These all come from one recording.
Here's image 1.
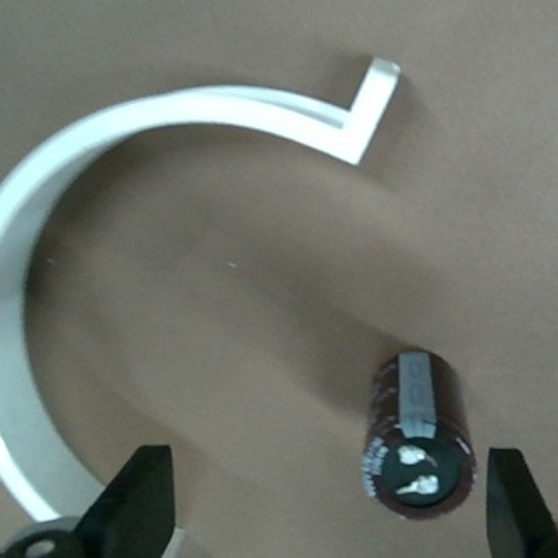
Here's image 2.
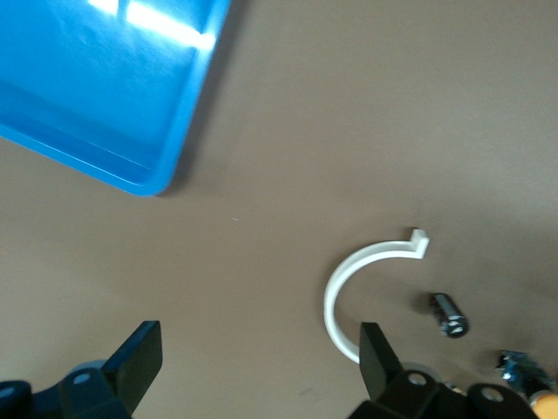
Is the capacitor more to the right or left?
Right.

